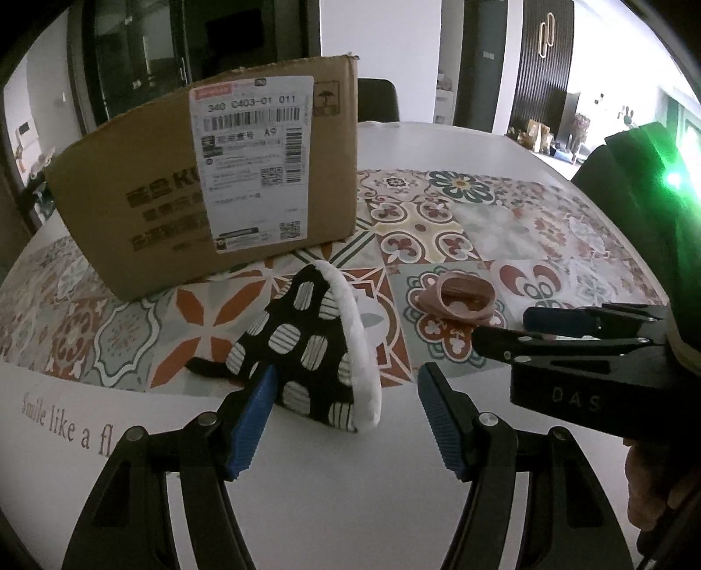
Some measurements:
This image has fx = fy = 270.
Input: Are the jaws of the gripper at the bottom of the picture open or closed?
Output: They are open, with a wide gap between them.
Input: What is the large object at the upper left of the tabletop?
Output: It is a brown cardboard box.
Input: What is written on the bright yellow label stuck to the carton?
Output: The label is white, not yellow.
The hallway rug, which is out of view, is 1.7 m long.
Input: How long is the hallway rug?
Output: The hallway rug is 1.7 m long.
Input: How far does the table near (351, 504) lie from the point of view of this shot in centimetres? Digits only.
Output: 10.8
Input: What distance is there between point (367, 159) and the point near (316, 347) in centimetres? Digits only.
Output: 33.6
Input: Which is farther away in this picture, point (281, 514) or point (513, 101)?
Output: point (513, 101)
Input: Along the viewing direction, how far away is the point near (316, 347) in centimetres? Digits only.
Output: 12.0
